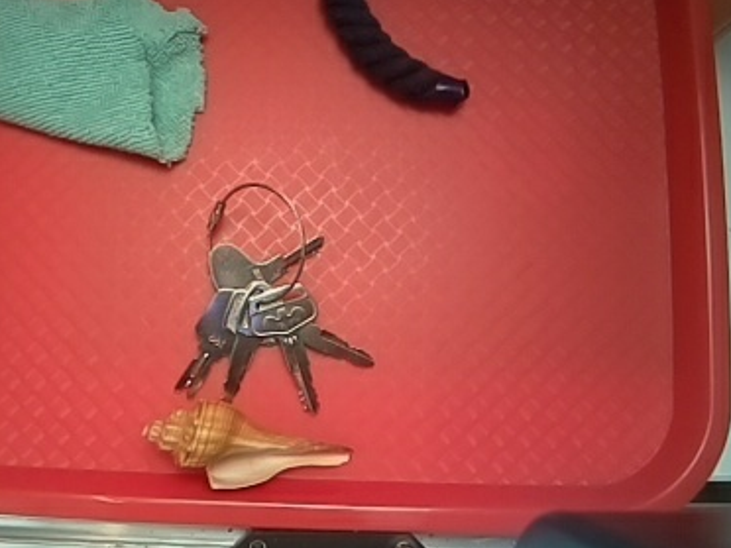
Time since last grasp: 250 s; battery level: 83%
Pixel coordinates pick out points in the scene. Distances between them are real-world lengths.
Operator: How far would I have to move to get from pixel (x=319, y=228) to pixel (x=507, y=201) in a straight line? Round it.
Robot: 9 centimeters
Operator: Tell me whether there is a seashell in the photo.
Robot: Yes, there is.
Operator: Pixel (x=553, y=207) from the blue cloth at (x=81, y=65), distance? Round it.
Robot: 23 centimeters
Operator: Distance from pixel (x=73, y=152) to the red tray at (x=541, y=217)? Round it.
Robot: 22 centimeters
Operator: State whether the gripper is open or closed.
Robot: It isn't possible to tell from this photo whether the gripper is open or closed.
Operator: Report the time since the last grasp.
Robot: 250 s
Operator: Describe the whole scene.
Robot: A red tray with a textured surface holds a bunch of metal keys on a wire ring, with a tan and cream spiral seashell below them. A teal-green cloth lies at the upper left, and a dark, twisted rope-like object with a shiny end is at the top. Part of a dark, blurry object shows at the bottom edge.
